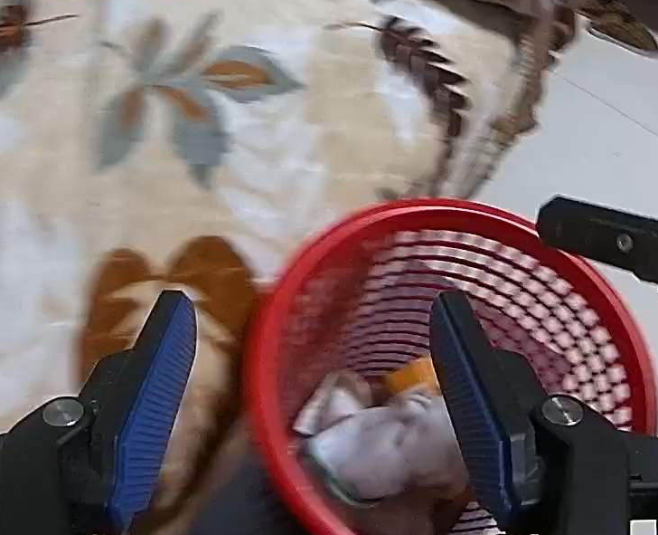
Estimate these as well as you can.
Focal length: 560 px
- How far is the spot at pixel <105, 191> from me, looking through this camera?
- 275 mm.
- Next, the distance between the spot at pixel <339, 143> and the spot at pixel <424, 268>.
- 93 mm.
- Give the depth of the spot at pixel <55, 42> relative to the camera.
- 347 mm.
